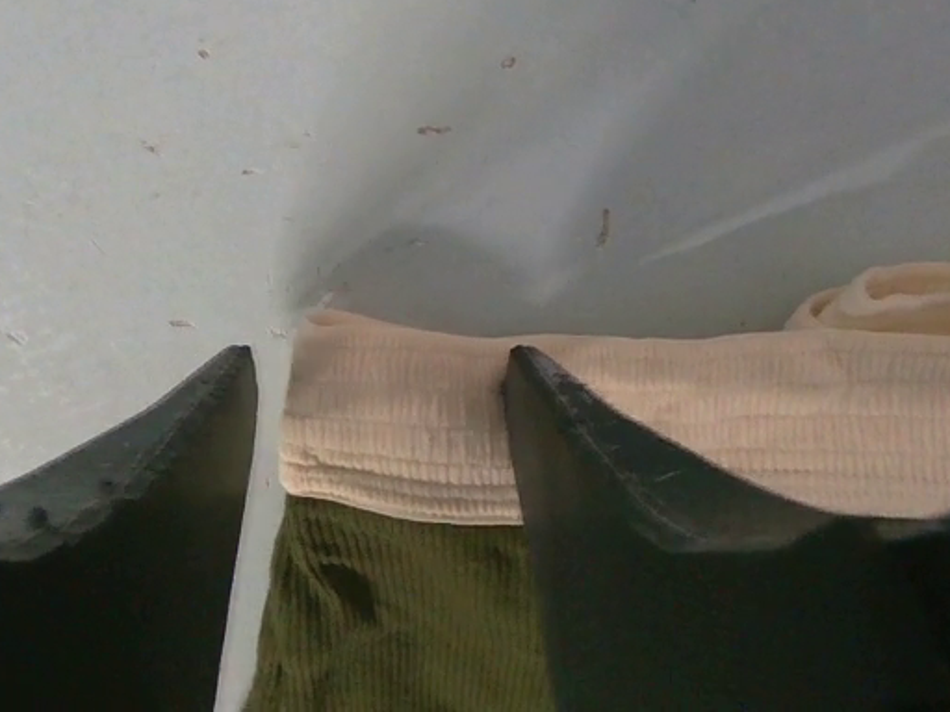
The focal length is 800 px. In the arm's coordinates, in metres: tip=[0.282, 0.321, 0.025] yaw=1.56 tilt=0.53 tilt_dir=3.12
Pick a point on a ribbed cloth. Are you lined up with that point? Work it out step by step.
Ribbed cloth: pixel (401, 627)
Spot straight below the gripper: (380, 362)
Error right in the picture ≈ 0.005 m
Error up in the picture ≈ -0.065 m
Picture right, in the arm's axes = (cos(yaw), sin(yaw)) = (cos(1.56), sin(1.56)) = (0.011, 1.000)
Picture up, in the arm's axes = (-sin(yaw), cos(yaw)) = (-1.000, 0.011)
Move = error right · picture right + error up · picture up = 0.005 · (0.011, 1.000) + (-0.065) · (-1.000, 0.011) = (0.065, 0.004) m
New position = tip + move = (0.282, 0.321) + (0.065, 0.004) = (0.347, 0.325) m
Length of the move = √(0.065² + 0.004²) = 0.065 m
Lined up (within 0.02 m)? 0.065 ≥ 0.02, so no
